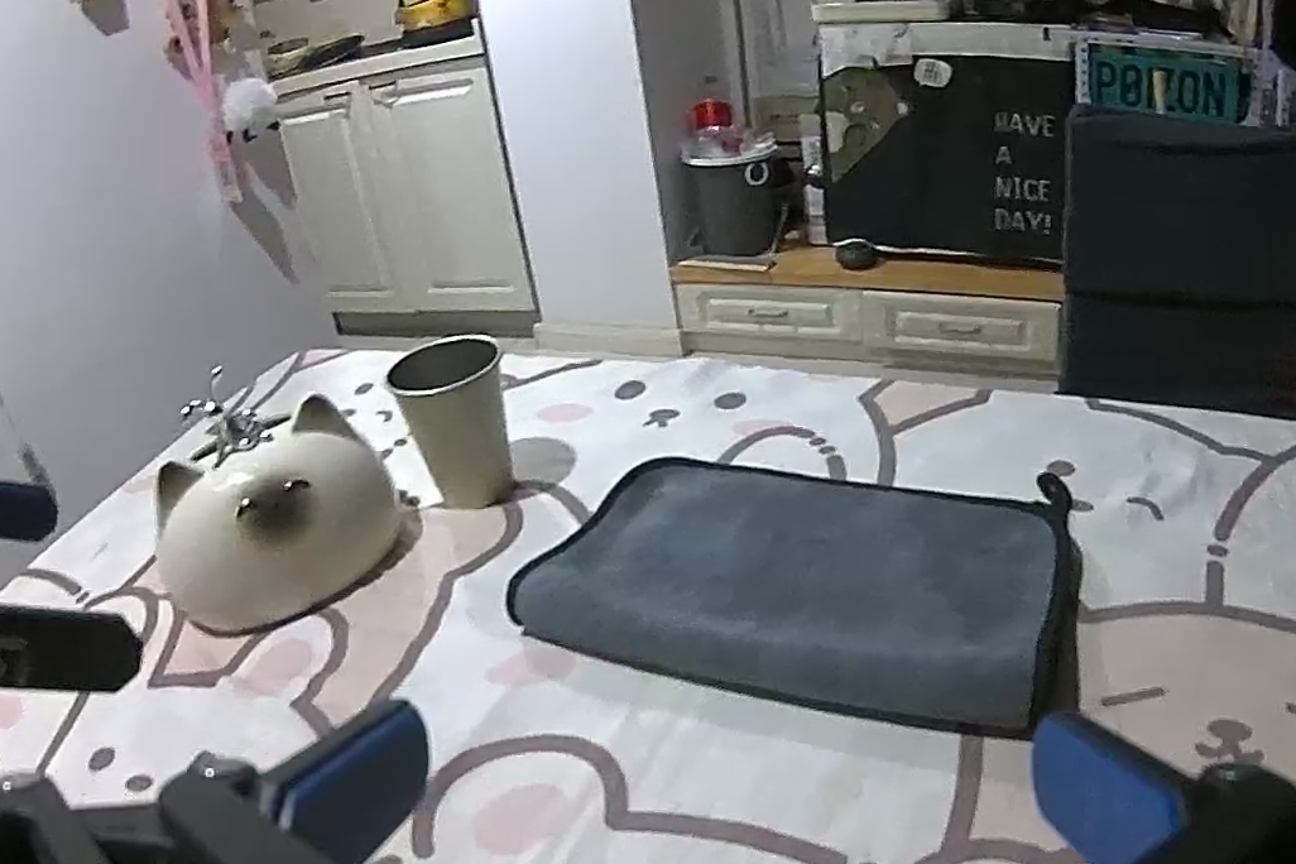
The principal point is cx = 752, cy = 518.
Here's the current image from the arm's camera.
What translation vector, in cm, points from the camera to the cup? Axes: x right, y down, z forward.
(-20.1, -10.1, 65.6)
